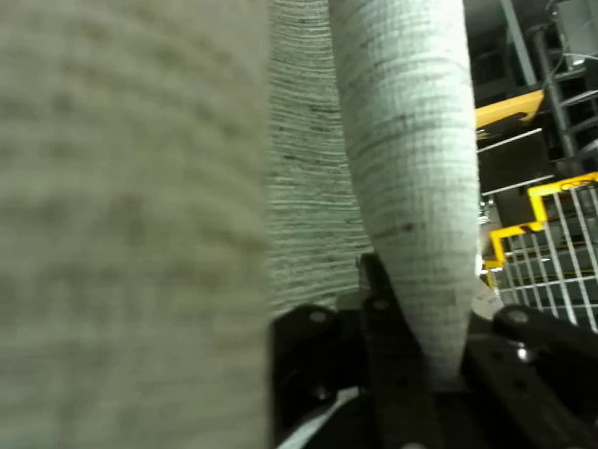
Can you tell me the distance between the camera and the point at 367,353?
0.322 ft

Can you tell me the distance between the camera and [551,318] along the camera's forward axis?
0.118m

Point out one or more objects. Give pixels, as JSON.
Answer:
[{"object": "curtain", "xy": [415, 161]}]

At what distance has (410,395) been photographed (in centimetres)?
8.5

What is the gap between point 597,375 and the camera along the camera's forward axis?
0.102m

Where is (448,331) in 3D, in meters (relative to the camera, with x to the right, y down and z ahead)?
(0.034, 0.025, 0.105)

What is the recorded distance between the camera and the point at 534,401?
3.24 inches

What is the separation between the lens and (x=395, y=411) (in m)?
0.079

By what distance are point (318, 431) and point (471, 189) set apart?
66mm

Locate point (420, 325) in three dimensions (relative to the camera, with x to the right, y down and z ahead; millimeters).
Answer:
(30, 25, 112)

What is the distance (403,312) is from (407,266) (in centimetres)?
1.2

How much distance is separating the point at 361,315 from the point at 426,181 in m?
0.039

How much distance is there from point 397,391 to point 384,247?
1.60 inches

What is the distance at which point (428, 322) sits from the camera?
11.1cm

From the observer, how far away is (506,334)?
0.377 ft
